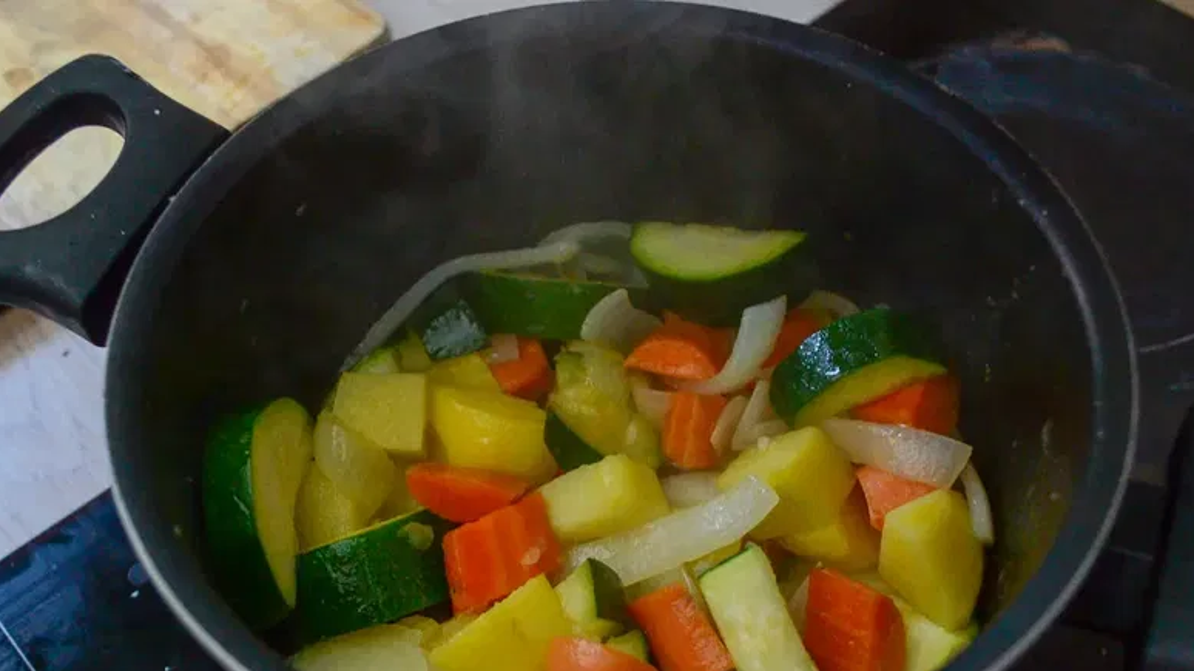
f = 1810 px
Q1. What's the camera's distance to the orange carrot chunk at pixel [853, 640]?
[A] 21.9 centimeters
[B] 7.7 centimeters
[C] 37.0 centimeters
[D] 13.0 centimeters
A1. [C] 37.0 centimeters

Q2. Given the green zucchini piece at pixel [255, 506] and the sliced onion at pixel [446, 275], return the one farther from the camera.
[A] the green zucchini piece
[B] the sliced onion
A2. [B] the sliced onion

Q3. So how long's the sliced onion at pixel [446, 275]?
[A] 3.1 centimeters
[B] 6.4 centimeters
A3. [B] 6.4 centimeters

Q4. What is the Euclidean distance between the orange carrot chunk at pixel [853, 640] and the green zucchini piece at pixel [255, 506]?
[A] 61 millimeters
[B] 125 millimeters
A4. [B] 125 millimeters

